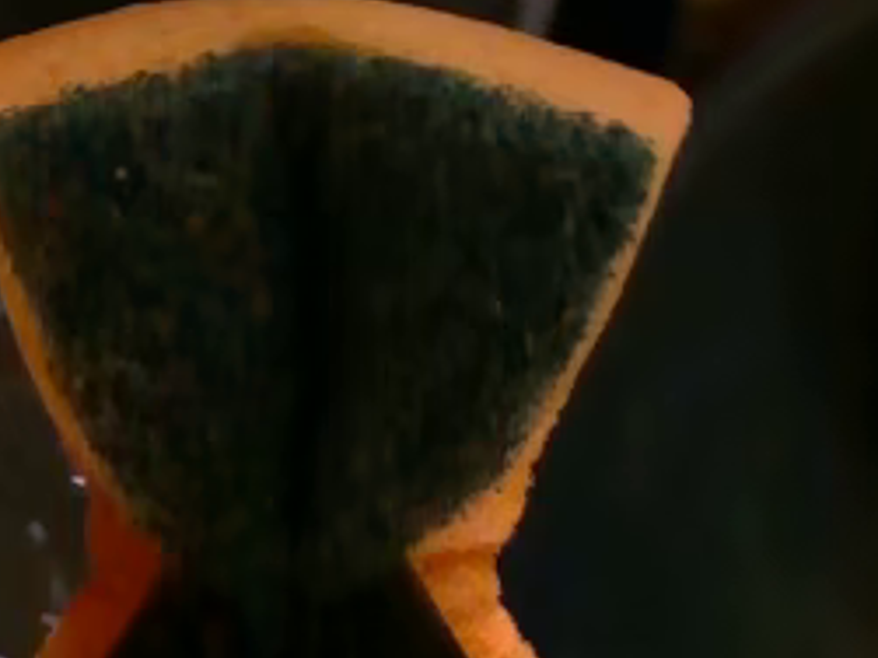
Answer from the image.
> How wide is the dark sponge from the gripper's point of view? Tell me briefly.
Looks like 0.043 meters.
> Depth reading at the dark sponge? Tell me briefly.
0.080 meters.
